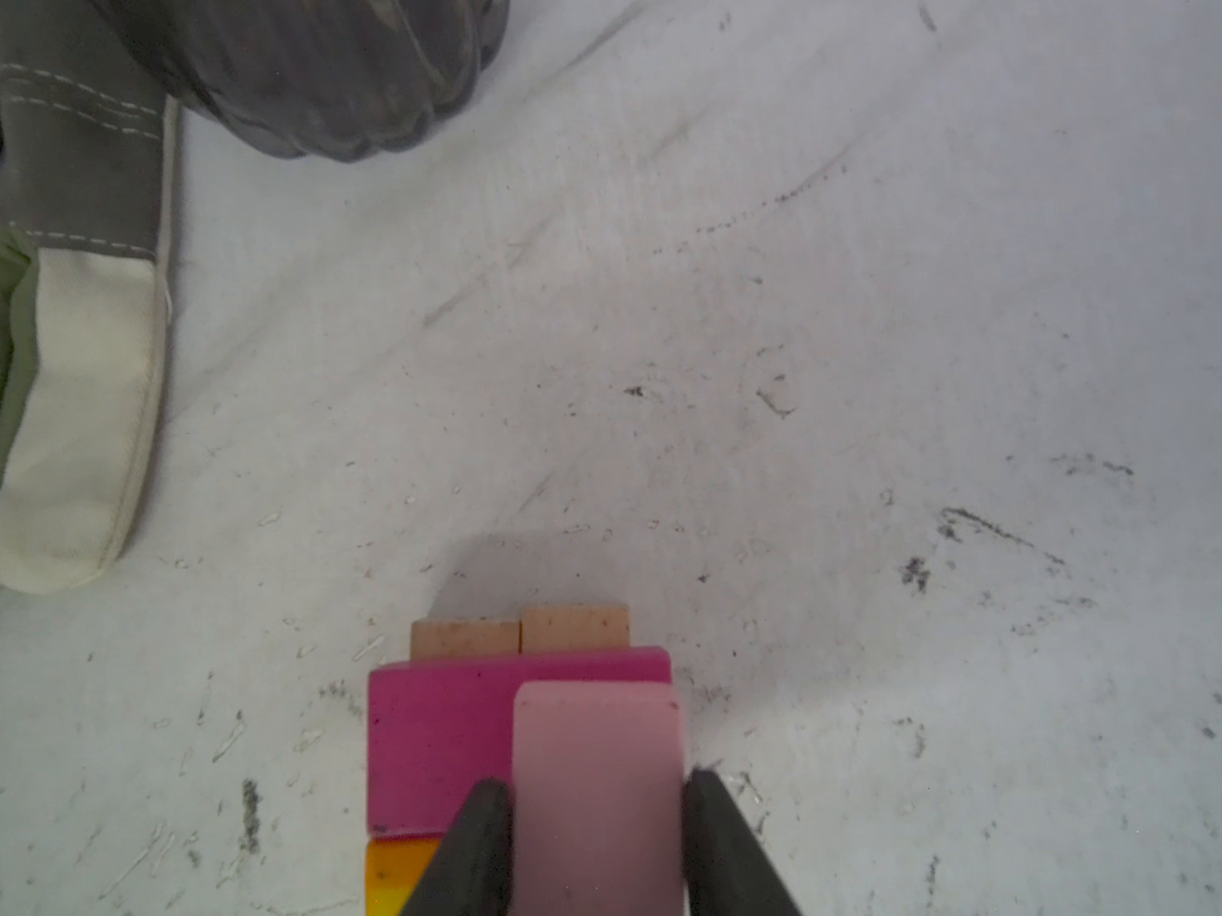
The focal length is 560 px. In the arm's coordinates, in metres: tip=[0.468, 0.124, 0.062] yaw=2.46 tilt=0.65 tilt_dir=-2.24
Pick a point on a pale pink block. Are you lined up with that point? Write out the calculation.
Pale pink block: pixel (595, 829)
Spot straight below the gripper: (584, 801)
Error right in the picture ≈ 0.001 m
Error up in the picture ≈ -0.003 m
Picture right, in the arm's axes = (cos(yaw), sin(yaw)) = (cos(2.46), sin(2.46)) = (-0.777, 0.630)
Picture up, in the arm's axes = (-sin(yaw), cos(yaw)) = (-0.630, -0.777)
Move = error right × picture right + error up × picture up = 0.001 × (-0.777, 0.630) + (-0.003) × (-0.630, -0.777) = (0.001, 0.003) m
New position = tip + move = (0.468, 0.124) + (0.001, 0.003) = (0.469, 0.127) m
Distance to move = √(0.001² + 0.003²) = 0.003 m
Lined up (within 0.02 m)? 0.003 < 0.02, so yes
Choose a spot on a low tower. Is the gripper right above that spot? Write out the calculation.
Low tower: pixel (441, 742)
Spot straight below the gripper: (584, 801)
Error right in the picture ≈ -0.029 m
Error up in the picture ≈ 0.005 m
Picture right, in the arm's axes = (cos(yaw), sin(yaw)) = (cos(2.46), sin(2.46)) = (-0.777, 0.630)
Picture up, in the arm's axes = (-sin(yaw), cos(yaw)) = (-0.630, -0.777)
Move = error right × picture right + error up × picture up = -0.029 × (-0.777, 0.630) + 0.005 × (-0.630, -0.777) = (0.019, -0.022) m
New position = tip + move = (0.468, 0.124) + (0.019, -0.022) = (0.487, 0.102) m
Distance to move = √(0.019² + (-0.022)²) = 0.029 m
Lined up (within 0.02 m)? 0.029 ≥ 0.02, so no
